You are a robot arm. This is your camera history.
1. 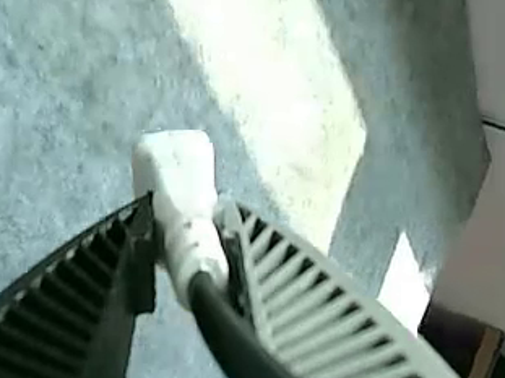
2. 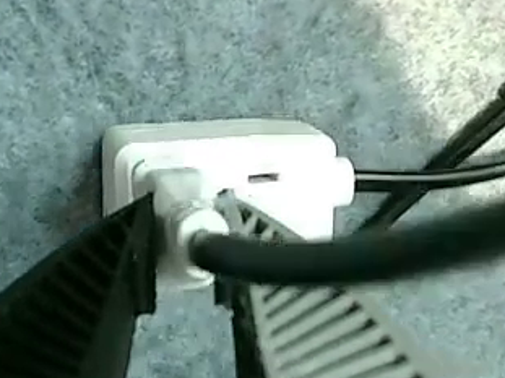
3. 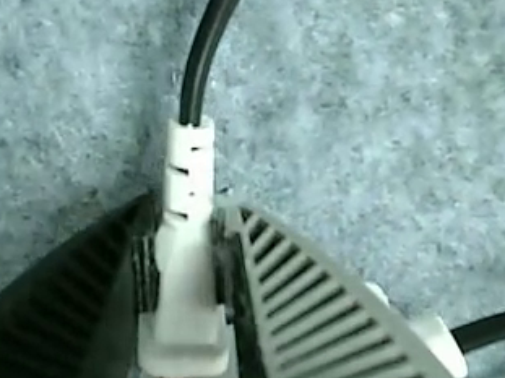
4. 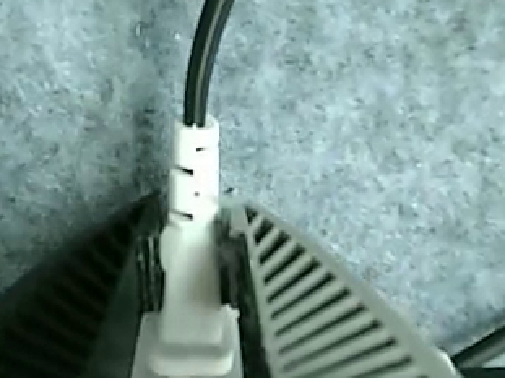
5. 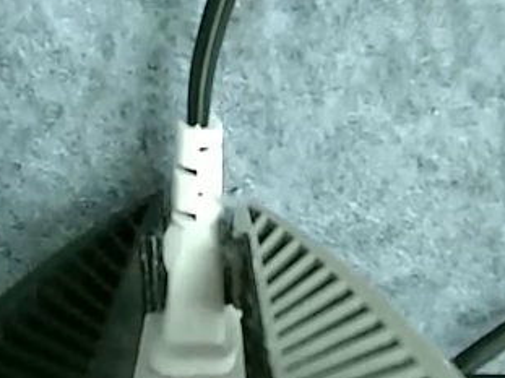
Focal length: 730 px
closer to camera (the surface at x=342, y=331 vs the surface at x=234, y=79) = The surface at x=342, y=331.
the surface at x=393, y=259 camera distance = 14.1 centimetres.
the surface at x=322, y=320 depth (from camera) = 9.8 centimetres.
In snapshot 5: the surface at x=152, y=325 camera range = 12.0 centimetres.
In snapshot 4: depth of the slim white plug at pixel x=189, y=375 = 12.2 centimetres.
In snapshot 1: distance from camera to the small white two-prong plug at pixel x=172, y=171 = 12.8 centimetres.
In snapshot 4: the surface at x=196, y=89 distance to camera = 10.8 centimetres.
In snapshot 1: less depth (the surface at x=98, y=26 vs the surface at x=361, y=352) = The surface at x=361, y=352.
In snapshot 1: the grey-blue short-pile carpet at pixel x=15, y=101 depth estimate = 21.8 centimetres.
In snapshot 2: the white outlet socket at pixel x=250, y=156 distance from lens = 14.4 centimetres.
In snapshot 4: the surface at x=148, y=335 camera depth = 12.1 centimetres.
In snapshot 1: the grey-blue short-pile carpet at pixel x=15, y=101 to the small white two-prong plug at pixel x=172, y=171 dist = 11.0 centimetres.
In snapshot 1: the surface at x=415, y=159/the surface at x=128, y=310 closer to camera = The surface at x=128, y=310.
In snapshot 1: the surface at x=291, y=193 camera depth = 40.1 centimetres.
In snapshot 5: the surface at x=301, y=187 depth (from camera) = 13.2 centimetres.
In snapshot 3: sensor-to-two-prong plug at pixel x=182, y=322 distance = 11.6 centimetres.
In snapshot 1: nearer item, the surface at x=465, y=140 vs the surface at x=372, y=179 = The surface at x=372, y=179.
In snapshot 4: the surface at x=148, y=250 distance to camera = 11.5 centimetres.
